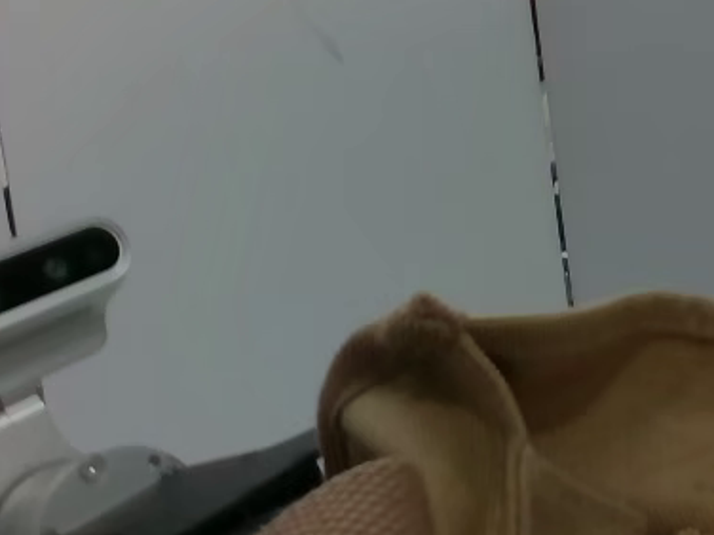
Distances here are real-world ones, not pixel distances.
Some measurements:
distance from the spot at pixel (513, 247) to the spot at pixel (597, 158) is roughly 97 mm
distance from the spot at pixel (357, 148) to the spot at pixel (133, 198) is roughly 166 mm
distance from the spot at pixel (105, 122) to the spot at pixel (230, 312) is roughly 158 mm
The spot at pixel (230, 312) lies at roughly 833 mm from the camera.
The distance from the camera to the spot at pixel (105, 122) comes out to 804 mm.
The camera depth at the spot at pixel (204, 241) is 825 mm.
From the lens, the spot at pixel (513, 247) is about 891 mm away.
